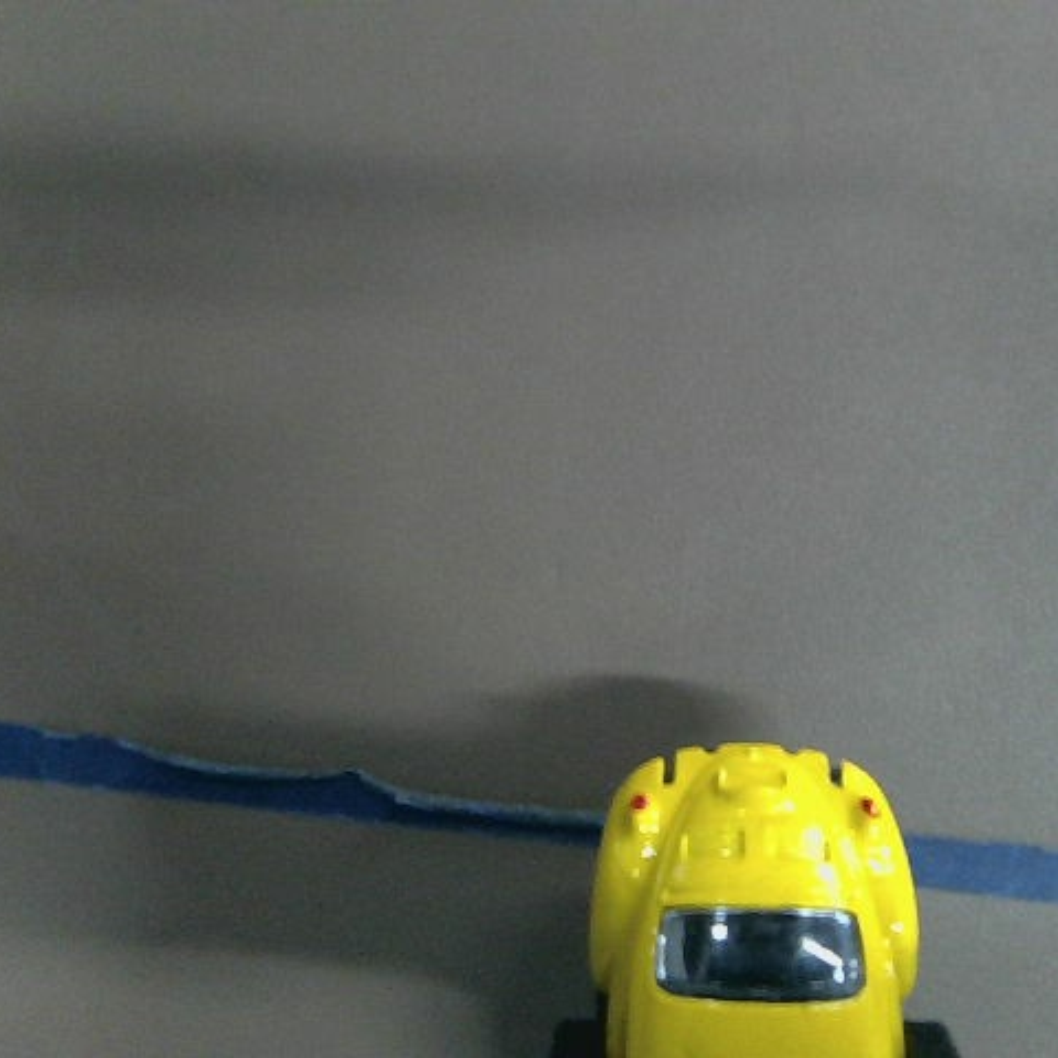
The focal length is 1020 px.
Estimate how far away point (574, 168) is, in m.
0.181
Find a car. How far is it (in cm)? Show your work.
Location: (752, 920)
Edges: (594, 900), (915, 900)
Apparent size = 915 - 594 = 321 px
Physical size ~ 4.4 cm
Distance from the camera = focal length * physical size / apparent size = 1020 * 4.4 / 321 = 14.0 cm
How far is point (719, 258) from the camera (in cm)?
18.0
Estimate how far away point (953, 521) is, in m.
0.179
